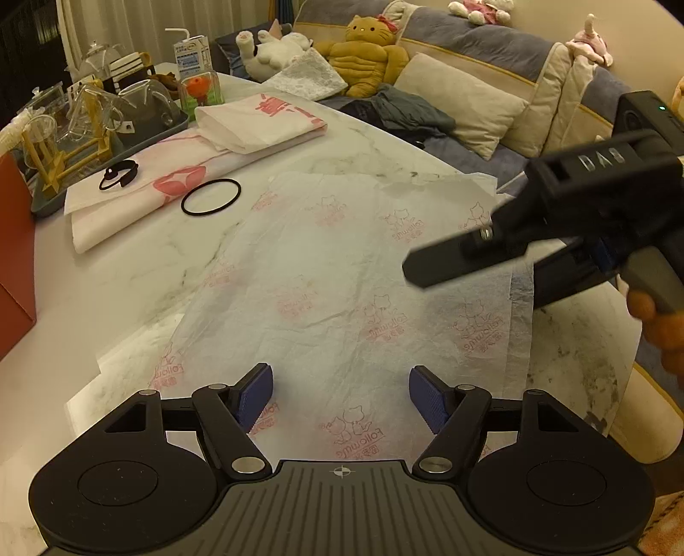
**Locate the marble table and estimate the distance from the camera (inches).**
(x=128, y=277), 8.1 inches

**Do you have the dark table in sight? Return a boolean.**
False

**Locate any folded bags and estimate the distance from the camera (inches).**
(x=256, y=123), 11.8 inches

